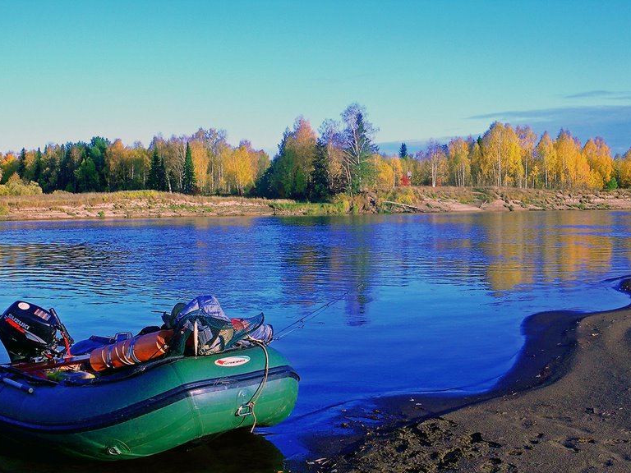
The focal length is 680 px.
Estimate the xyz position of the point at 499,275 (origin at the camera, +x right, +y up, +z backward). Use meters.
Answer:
(5.86, -1.24, -21.30)

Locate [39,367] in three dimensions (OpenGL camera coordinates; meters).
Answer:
(-3.51, -1.67, -8.85)

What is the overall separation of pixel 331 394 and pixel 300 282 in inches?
454

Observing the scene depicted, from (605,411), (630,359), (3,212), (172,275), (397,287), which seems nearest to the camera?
(605,411)

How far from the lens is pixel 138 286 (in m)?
20.4

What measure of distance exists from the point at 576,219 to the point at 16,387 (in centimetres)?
5858

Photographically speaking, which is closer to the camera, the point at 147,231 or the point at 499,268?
the point at 499,268

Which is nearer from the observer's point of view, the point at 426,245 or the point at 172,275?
the point at 172,275

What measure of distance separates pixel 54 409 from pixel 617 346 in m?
8.20

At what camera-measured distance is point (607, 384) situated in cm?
862

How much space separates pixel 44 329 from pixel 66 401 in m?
2.12

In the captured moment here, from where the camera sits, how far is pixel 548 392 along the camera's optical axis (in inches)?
334

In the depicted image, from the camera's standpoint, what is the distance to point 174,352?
7.21 meters

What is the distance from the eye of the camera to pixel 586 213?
243 feet

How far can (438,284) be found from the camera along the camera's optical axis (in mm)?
19510

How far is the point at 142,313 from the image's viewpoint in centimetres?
1569

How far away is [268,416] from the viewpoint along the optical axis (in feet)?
24.5

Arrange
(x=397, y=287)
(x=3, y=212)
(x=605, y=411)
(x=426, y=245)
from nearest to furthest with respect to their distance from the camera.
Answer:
(x=605, y=411), (x=397, y=287), (x=426, y=245), (x=3, y=212)

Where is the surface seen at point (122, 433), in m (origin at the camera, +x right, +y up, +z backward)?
(-1.93, -1.98, -6.92)

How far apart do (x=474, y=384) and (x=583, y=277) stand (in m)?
12.2

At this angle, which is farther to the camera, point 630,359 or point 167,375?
point 630,359

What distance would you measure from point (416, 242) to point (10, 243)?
73.5 ft

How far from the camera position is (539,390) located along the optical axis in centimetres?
862
